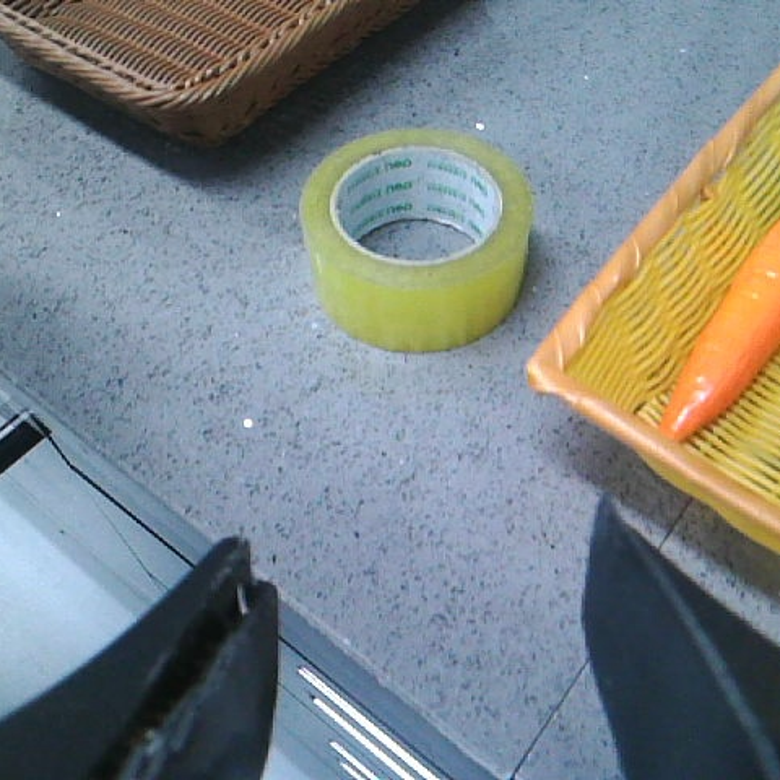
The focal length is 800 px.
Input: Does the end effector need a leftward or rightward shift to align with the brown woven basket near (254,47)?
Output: Left
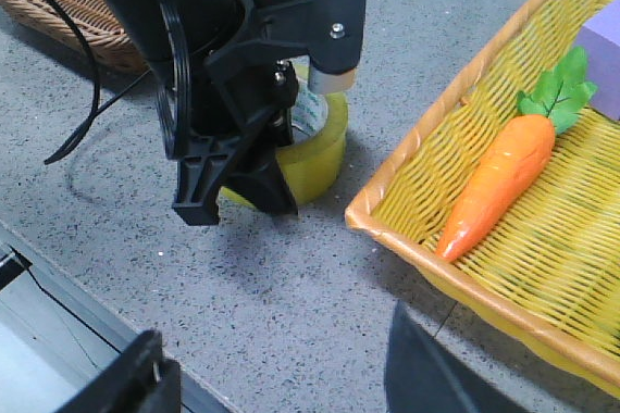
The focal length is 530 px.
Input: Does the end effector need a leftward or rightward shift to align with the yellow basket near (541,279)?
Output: Right
